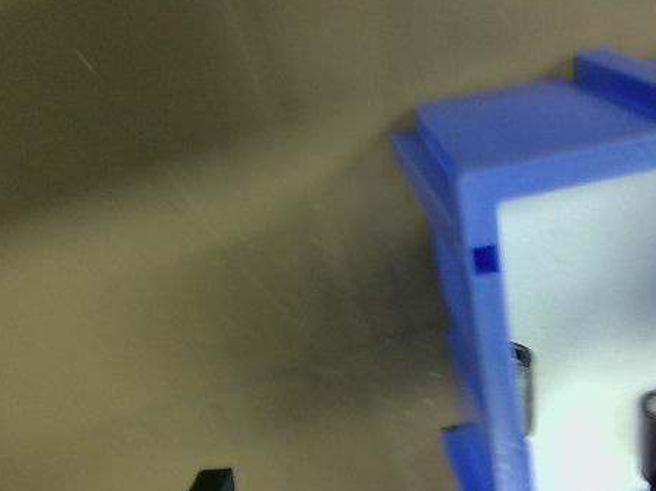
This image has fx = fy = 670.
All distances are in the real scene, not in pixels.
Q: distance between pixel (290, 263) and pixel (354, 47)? 98 millimeters
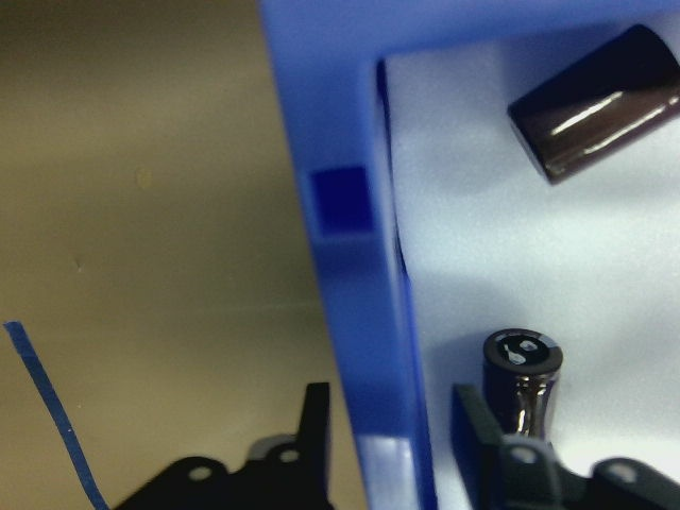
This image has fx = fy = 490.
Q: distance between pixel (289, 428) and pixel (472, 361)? 113 millimeters
